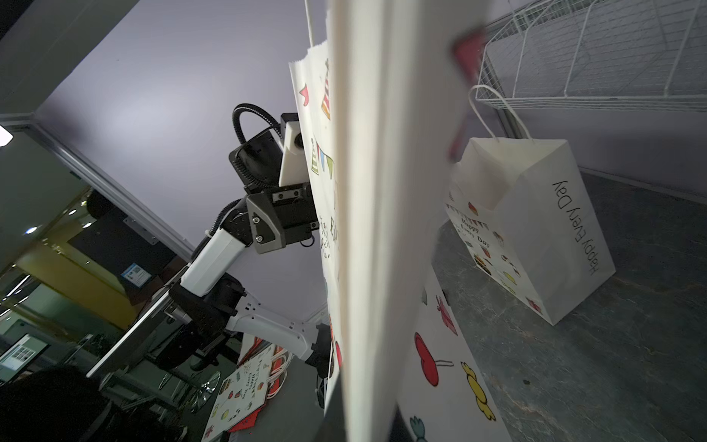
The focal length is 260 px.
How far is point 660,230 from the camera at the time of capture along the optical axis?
1.423ft

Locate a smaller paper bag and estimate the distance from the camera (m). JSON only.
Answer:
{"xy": [546, 227], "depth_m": 0.377}

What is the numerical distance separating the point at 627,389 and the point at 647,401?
19 mm

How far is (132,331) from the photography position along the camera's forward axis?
80.5 centimetres

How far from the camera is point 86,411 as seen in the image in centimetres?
198.3

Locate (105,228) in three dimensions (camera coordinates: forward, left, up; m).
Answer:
(0.808, 0.766, -0.021)

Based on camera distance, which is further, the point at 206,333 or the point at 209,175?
the point at 209,175

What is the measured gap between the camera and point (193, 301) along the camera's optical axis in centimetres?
47.3

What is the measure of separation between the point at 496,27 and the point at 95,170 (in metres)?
1.083

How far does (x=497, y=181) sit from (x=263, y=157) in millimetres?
461

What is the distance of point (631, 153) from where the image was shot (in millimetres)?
496

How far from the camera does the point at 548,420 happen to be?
0.376 meters

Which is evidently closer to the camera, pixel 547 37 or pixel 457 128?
pixel 457 128

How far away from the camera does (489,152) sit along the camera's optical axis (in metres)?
0.499

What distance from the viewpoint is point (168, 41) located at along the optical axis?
624 millimetres

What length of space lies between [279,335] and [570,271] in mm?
557

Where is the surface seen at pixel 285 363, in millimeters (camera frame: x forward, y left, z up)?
(869, 224, -438)

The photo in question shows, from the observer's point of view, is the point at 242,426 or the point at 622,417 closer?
the point at 622,417
